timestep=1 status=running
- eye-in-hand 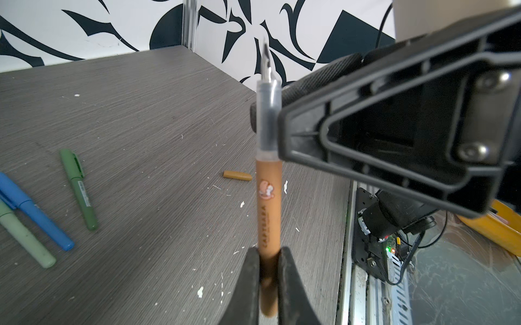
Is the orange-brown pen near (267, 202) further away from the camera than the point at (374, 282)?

No.

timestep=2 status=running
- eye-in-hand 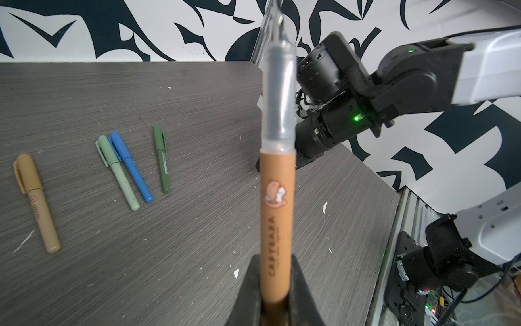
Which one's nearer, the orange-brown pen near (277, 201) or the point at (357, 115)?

The orange-brown pen near (277, 201).

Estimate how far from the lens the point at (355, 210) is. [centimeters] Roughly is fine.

45 centimetres.

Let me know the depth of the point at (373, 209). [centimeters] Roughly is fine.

48 centimetres.

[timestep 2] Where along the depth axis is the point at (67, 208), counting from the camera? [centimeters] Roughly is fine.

26 centimetres.

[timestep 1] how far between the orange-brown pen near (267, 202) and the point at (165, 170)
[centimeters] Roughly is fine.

31 centimetres.

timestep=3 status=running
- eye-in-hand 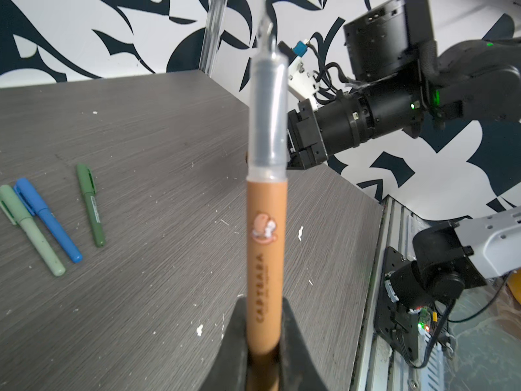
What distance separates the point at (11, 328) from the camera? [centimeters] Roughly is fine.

21 centimetres.

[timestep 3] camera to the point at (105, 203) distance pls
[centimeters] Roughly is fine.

32 centimetres.

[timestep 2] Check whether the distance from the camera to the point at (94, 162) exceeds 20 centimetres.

Yes.

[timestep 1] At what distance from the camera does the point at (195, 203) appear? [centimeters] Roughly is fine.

31 centimetres.

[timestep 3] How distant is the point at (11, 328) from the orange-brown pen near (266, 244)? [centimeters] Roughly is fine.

30 centimetres.

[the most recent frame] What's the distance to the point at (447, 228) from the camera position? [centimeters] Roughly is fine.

33 centimetres.

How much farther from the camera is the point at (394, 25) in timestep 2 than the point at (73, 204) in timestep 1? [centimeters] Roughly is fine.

25 centimetres.

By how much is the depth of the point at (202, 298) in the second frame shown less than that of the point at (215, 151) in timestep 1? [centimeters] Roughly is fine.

15 centimetres.

